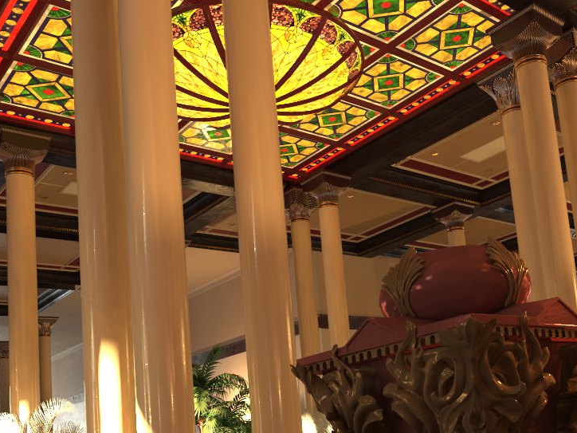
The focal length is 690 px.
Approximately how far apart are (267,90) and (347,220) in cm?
1054

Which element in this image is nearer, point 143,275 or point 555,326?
point 555,326

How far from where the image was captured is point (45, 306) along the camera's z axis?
20179 mm

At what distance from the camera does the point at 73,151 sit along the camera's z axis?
36.2 ft

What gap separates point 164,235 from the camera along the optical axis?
14.7 ft

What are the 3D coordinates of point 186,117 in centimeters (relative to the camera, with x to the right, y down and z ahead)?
(-137, -129, 996)

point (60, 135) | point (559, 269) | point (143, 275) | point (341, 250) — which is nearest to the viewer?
point (143, 275)

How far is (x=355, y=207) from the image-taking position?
15.0 m

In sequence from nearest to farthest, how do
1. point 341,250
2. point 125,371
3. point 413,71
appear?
point 125,371 < point 413,71 < point 341,250

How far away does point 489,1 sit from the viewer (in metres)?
8.47

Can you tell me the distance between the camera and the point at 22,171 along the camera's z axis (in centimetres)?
1008

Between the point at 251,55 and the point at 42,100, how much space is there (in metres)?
5.49

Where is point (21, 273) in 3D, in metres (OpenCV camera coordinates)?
(-3.49, 0.78, 9.60)

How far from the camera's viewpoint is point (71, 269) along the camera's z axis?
1774 cm

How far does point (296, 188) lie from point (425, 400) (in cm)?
1169

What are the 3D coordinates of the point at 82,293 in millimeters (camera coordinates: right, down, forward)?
(-1456, 563, 5122)

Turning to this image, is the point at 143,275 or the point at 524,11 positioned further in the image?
the point at 524,11

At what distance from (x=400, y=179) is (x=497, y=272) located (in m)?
12.2

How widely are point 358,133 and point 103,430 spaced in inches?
301

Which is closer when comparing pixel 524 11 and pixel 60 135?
pixel 524 11

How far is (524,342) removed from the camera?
106 centimetres

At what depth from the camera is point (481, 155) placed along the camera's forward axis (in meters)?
12.8

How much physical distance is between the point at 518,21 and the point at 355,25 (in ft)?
6.26
